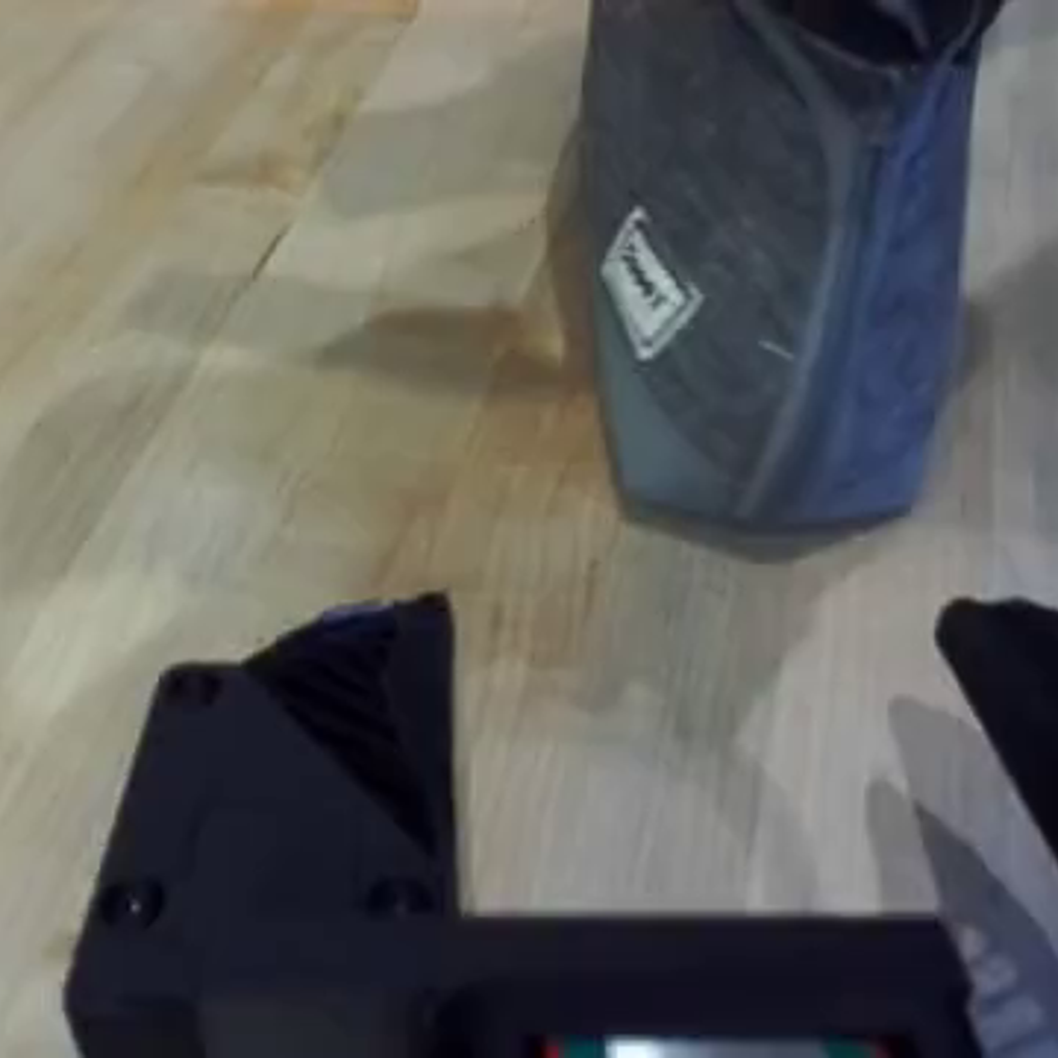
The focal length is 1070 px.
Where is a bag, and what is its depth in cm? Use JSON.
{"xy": [774, 268], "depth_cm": 22.6}
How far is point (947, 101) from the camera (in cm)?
20.5
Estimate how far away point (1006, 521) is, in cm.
26.9
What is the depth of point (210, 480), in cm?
29.8
